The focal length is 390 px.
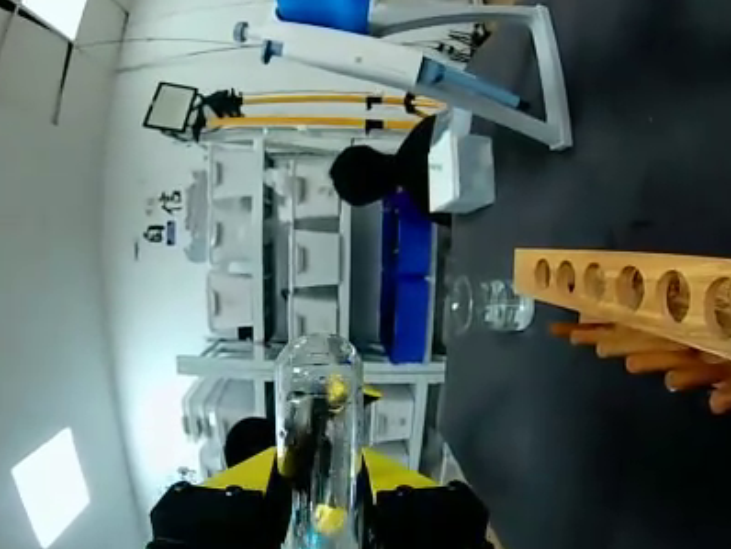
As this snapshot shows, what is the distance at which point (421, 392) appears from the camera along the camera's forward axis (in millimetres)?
1935

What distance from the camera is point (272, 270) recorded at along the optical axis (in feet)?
7.16

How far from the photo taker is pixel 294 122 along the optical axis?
1613 millimetres

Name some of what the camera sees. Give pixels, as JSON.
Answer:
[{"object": "small glass beaker", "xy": [489, 309]}, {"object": "rack", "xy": [682, 314]}]

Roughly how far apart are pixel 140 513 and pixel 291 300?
250.7cm

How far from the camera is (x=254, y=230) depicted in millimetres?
1801

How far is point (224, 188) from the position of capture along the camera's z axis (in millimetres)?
1788

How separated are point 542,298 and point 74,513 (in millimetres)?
2764

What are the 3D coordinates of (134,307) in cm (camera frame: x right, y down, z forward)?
(-156.2, 19.9, 230.0)

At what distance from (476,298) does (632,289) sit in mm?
248

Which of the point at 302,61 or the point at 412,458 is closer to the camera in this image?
the point at 302,61

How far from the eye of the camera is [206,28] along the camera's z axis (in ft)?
7.29

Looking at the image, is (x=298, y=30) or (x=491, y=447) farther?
(x=491, y=447)

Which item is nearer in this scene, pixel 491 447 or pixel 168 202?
pixel 491 447

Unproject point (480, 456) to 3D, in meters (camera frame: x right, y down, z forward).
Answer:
(0.182, 0.271, 0.527)

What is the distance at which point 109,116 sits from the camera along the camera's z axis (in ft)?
7.20

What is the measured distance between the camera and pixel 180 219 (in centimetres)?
228.9

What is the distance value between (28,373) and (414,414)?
2156 mm
